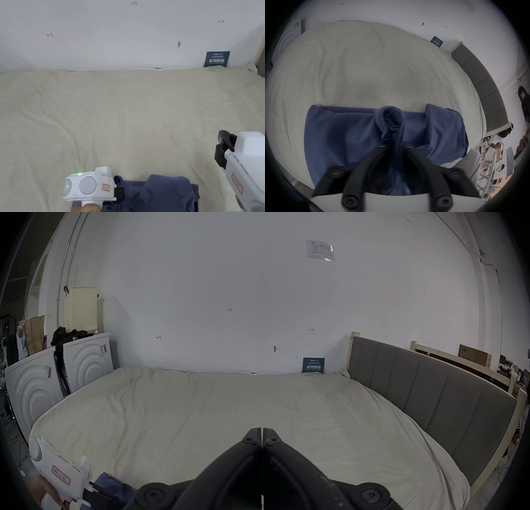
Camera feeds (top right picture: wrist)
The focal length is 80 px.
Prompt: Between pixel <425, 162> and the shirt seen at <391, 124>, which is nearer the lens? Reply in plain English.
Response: Pixel <425, 162> is closest.

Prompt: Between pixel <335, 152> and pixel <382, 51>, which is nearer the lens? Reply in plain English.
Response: Pixel <335, 152> is closest.

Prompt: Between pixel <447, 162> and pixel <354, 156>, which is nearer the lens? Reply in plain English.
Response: Pixel <354, 156> is closest.

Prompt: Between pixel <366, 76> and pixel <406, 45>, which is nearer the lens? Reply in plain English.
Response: Pixel <366, 76> is closest.

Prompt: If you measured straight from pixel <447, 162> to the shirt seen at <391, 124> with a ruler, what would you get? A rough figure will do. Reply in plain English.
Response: Best guess: 10 inches.

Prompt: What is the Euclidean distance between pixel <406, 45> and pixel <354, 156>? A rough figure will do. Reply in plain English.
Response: The distance is about 20 inches.

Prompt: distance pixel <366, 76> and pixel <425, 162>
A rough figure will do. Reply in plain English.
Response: Just about 8 inches.

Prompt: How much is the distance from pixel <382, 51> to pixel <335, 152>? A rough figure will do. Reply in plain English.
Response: Close to 13 inches.

